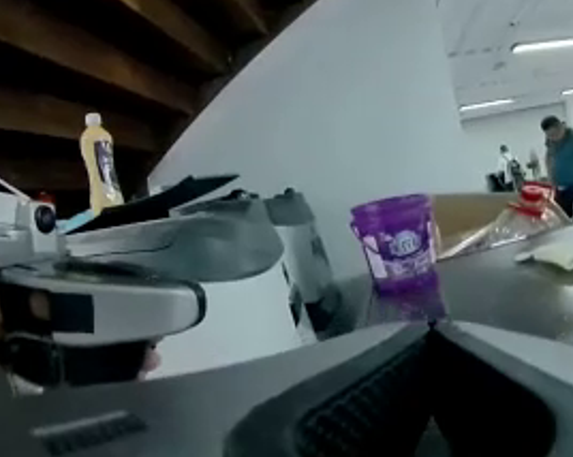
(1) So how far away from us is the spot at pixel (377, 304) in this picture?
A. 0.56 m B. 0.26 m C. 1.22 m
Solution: A.
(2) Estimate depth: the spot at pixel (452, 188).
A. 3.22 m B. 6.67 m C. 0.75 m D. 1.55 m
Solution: D.
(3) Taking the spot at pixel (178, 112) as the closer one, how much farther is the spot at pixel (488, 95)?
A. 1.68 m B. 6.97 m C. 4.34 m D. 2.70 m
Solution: A.
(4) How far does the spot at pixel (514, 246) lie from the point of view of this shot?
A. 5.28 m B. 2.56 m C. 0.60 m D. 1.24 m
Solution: C.
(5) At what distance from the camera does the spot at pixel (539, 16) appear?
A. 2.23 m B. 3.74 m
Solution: A.
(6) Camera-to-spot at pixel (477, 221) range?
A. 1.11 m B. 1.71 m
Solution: A.
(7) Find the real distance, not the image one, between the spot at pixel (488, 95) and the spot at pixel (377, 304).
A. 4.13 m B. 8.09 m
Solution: A.
